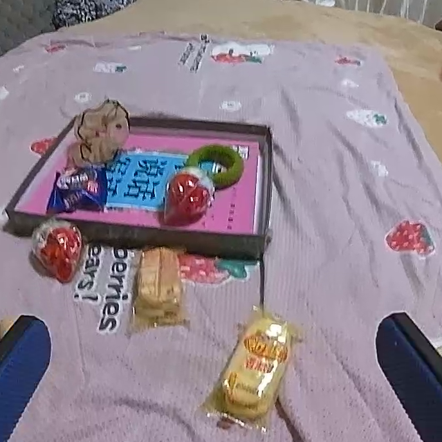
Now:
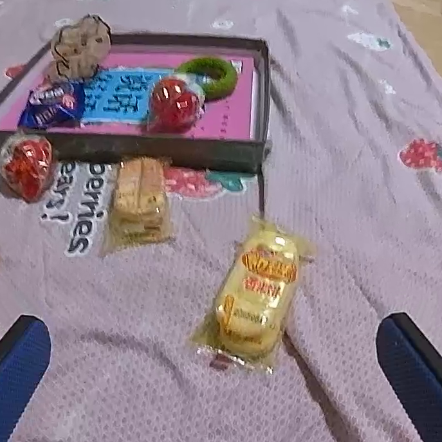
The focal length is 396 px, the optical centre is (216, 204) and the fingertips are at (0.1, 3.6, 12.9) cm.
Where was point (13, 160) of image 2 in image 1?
[47, 245]
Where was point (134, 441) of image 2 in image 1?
out of view
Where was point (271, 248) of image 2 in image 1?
[267, 333]
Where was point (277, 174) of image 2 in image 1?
[276, 263]
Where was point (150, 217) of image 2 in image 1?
[168, 305]
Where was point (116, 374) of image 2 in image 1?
[142, 431]
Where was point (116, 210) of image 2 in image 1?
[139, 297]
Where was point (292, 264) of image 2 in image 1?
[284, 346]
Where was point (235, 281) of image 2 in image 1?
[238, 360]
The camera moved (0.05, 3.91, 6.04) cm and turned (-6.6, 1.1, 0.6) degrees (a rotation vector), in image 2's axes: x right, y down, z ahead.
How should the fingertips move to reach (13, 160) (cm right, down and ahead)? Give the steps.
Match in image 1: (47, 245)
Lens distortion: too large to triangulate
Estimated depth ≈ 31.4 cm
Right of the camera ≈ -17.8 cm
Down from the camera ≈ -3.9 cm
From the fingertips = (right, down, depth) - fingertips = (-17.8, -3.9, 31.4) - (0.1, 3.6, 12.9) = (-17.9, -7.5, 18.5) cm
If I closed now, would that point be between the fingertips? no
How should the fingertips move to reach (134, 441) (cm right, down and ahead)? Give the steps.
Match in image 1: out of view, so can't triangulate
Estimated depth ≈ 18.4 cm
Right of the camera ≈ -4.4 cm
Down from the camera ≈ 12.8 cm
From the fingertips = (right, down, depth) - fingertips = (-4.4, 12.8, 18.4) - (0.1, 3.6, 12.9) = (-4.5, 9.2, 5.5) cm
If I closed now, would that point be between the fingertips? no
